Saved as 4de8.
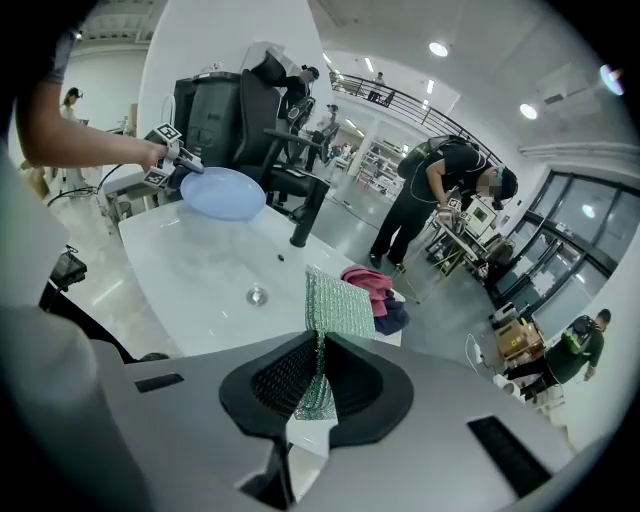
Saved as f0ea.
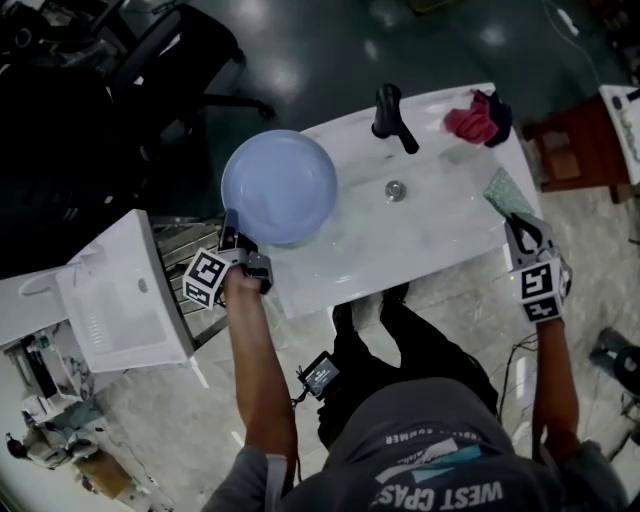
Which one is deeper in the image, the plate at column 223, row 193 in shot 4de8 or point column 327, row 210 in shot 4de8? point column 327, row 210 in shot 4de8
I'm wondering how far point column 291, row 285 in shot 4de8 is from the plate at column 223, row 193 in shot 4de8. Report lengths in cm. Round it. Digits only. 36
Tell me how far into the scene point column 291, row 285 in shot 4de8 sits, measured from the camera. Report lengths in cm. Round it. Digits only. 33
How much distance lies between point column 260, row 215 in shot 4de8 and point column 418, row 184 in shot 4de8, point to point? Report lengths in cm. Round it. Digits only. 119
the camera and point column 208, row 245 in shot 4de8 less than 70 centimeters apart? Yes
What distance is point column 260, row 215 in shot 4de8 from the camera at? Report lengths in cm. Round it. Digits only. 44
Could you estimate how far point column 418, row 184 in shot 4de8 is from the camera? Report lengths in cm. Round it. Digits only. 99
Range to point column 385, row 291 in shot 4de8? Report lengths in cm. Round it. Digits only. 34
